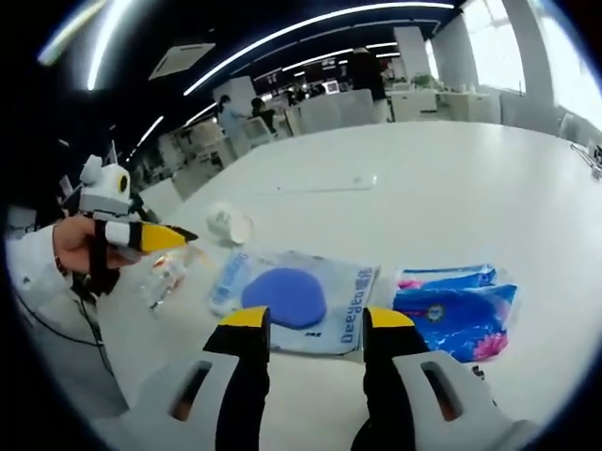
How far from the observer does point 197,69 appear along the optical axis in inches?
110.96

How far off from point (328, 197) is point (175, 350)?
384 millimetres

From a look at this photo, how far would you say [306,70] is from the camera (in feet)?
8.80

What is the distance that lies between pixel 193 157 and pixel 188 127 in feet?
2.64

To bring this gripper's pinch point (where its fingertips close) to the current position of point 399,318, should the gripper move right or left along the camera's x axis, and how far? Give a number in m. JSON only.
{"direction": "right", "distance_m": 0.033}

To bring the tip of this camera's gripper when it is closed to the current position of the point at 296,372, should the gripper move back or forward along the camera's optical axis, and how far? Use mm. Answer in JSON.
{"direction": "forward", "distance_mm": 22}

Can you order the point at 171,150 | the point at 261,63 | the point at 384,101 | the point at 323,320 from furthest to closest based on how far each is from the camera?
the point at 171,150, the point at 261,63, the point at 384,101, the point at 323,320

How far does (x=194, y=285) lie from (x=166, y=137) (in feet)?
17.25

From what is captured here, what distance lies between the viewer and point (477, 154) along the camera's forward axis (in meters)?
0.37

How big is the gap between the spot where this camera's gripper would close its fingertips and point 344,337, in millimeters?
63

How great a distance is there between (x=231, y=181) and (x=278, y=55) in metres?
4.64

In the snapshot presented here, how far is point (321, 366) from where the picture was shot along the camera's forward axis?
0.15m

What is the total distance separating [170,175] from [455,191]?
5.35 meters

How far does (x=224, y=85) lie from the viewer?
361.3 cm

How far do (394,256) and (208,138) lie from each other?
5.12m

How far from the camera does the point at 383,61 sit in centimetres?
367.3

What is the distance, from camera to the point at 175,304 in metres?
0.26

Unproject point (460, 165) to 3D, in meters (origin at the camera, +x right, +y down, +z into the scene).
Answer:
(0.338, -0.122, 0.350)

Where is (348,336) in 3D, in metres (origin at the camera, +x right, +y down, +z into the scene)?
(0.033, 0.106, 0.155)

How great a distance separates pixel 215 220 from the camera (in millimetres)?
340

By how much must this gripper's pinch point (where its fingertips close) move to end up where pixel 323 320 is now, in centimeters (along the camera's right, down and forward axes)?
(0.0, 4.7, 5.4)

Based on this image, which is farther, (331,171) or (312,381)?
(331,171)

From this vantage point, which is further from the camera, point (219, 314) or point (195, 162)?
point (195, 162)

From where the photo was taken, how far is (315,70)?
8.704ft

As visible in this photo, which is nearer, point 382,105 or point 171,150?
point 382,105

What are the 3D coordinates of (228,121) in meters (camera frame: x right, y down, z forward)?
(-1.586, -1.840, 3.188)

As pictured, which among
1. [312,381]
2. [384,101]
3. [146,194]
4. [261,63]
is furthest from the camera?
[261,63]
